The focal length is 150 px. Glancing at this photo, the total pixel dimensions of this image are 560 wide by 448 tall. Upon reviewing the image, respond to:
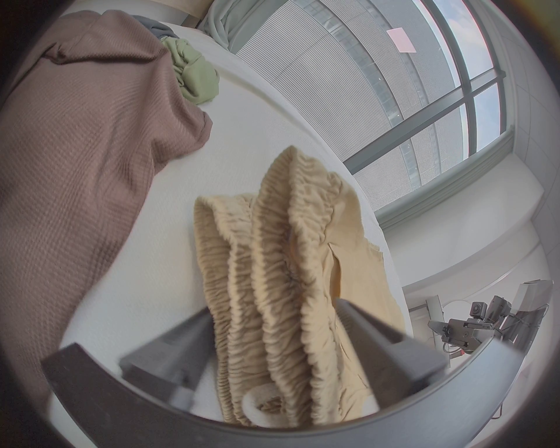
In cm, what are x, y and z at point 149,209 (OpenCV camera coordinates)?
(-7.5, -0.8, 7.0)

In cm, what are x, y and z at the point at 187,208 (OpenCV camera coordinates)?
(-6.0, -1.0, 8.8)

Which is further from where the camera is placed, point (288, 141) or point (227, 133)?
point (288, 141)

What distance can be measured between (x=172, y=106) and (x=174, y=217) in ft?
0.29

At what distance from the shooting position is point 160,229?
72 millimetres

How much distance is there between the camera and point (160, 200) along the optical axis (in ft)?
0.25

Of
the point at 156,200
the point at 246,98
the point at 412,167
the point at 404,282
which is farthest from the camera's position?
the point at 404,282

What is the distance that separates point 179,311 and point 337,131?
4.743ft

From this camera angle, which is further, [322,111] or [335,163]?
[322,111]

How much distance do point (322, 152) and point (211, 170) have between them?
0.51m

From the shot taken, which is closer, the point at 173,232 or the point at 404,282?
the point at 173,232

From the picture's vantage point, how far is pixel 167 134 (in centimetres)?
7.3

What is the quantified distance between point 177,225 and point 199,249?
0.076 feet

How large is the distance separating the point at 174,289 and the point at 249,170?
0.13 metres

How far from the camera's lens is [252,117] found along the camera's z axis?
0.743ft

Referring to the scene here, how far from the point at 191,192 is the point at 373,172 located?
1638mm

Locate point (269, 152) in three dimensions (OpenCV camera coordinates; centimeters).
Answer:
(-1.6, -10.2, 20.3)

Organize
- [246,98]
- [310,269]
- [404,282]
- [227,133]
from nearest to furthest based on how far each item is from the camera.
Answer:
[310,269] → [227,133] → [246,98] → [404,282]

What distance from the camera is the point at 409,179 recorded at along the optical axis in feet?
4.29

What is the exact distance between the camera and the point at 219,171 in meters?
0.12

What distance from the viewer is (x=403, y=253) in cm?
149.6

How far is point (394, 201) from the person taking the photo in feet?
4.77

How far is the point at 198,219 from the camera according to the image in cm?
7.8
